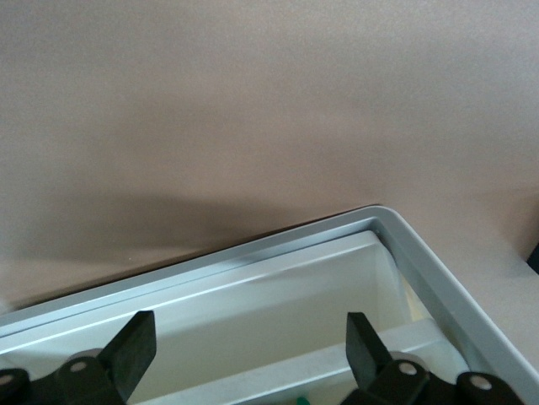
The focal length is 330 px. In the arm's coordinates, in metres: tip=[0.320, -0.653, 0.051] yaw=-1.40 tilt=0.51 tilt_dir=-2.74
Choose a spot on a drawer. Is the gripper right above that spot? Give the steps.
Drawer: pixel (277, 287)
Spot straight below the gripper: (251, 329)
Gap right in the image ≈ 0.018 m
Gap up in the image ≈ -0.011 m (measured in the arm's xy plane; from this camera angle, the point appears above the landing spot)
Image right, in the arm's axes = (cos(yaw), sin(yaw)) = (cos(-1.40), sin(-1.40)) = (0.170, -0.985)
Image up, in the arm's axes = (-sin(yaw), cos(yaw)) = (0.985, 0.170)
Move = gap right · image right + gap up · image up = 0.018 · (0.170, -0.985) + (-0.011) · (0.985, 0.170) = (-0.008, -0.020) m
Goal = tip + move = (0.320, -0.653) + (-0.008, -0.020) = (0.312, -0.673) m
Distance to move = √((-0.008)² + (-0.020)²) = 0.022 m
Lined up (within 0.02 m)? 0.022 ≥ 0.02, so no
